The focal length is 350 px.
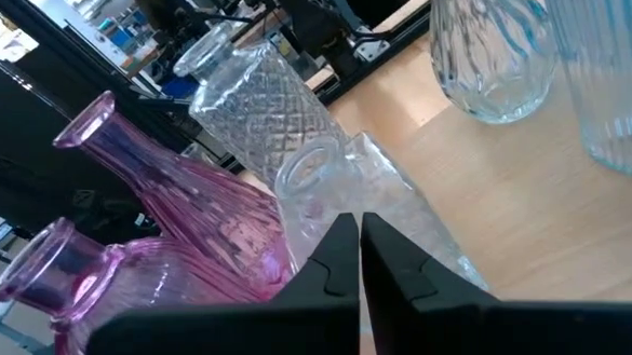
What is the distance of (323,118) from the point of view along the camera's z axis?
18.6 centimetres

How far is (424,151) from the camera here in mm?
230

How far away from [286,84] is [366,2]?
2848 millimetres

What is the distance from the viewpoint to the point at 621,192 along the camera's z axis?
14.1 cm

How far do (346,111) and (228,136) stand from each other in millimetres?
493

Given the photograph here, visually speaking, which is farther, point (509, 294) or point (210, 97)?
point (210, 97)

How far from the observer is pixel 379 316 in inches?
3.10

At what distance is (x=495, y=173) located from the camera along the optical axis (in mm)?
184

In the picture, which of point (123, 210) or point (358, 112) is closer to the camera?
point (358, 112)

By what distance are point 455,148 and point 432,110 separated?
0.299m

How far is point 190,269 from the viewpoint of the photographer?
0.145 meters

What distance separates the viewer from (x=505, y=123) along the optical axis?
7.93 inches

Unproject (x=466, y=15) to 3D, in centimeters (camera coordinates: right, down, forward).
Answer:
(7.3, -7.9, 16.9)

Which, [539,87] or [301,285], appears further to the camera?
[539,87]

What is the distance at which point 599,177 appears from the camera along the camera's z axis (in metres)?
0.150

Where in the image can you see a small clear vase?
(307,185)

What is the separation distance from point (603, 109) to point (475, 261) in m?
0.081

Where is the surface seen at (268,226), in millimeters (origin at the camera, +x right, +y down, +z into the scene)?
(-28, 28, 209)
